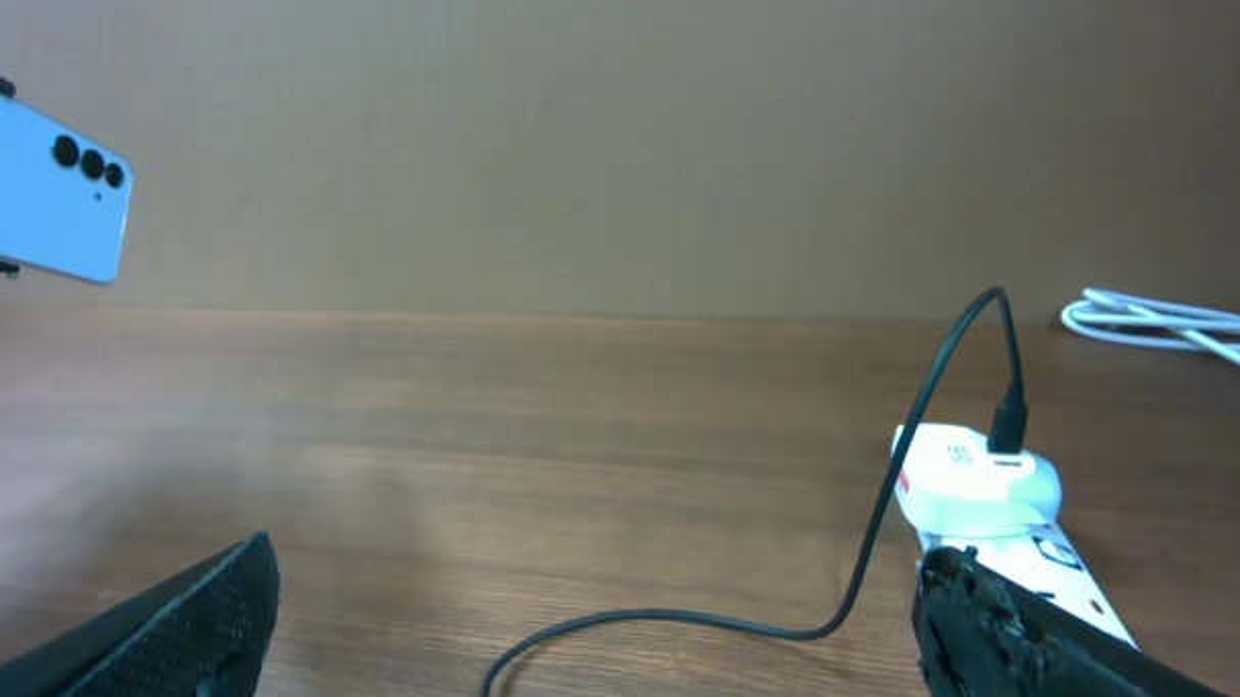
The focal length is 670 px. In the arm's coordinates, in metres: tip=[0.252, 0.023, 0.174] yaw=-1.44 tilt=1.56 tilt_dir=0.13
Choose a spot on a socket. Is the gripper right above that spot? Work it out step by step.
Socket: at (981, 477)
Where the gripper would land: below the image
Offset right in the image ≈ 0.177 m
Offset up in the image ≈ 0.187 m
Image right, in the arm's axes = (cos(yaw), sin(yaw)) = (cos(-1.44), sin(-1.44)) = (0.130, -0.991)
Image up, in the arm's axes = (-sin(yaw), cos(yaw)) = (0.991, 0.130)
Move = offset right * image right + offset up * image up = 0.177 * (0.130, -0.991) + 0.187 * (0.991, 0.130) = (0.208, -0.151) m
Target = tip + move = (0.252, 0.023) + (0.208, -0.151) = (0.460, -0.128) m
Distance to move = sqrt(0.208^2 + (-0.151)^2) = 0.257 m
Lined up (within 0.02 m)? 0.257 >= 0.02, so no
